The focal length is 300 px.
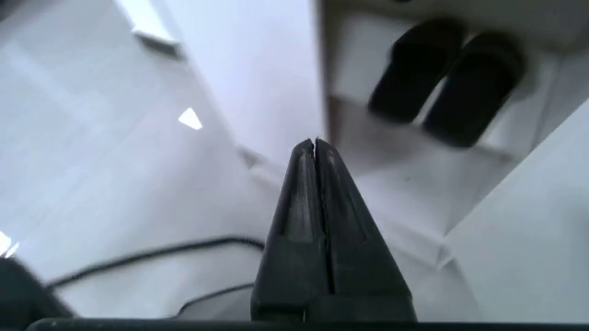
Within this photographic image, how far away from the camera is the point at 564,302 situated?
350mm

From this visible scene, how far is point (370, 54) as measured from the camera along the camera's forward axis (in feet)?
1.477

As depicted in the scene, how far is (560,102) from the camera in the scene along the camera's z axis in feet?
1.144

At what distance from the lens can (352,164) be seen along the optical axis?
641 mm

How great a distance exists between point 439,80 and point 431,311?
44.6 centimetres

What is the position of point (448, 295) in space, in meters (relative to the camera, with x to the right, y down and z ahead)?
(0.311, 0.261, 0.596)

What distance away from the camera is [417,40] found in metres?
0.410

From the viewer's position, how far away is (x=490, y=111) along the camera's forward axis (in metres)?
0.363

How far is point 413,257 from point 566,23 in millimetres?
473

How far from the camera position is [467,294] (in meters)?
0.593

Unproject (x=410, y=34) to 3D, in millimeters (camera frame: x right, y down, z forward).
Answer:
(166, -183, 422)

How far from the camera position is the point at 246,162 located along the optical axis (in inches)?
32.95

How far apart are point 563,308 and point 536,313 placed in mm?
69
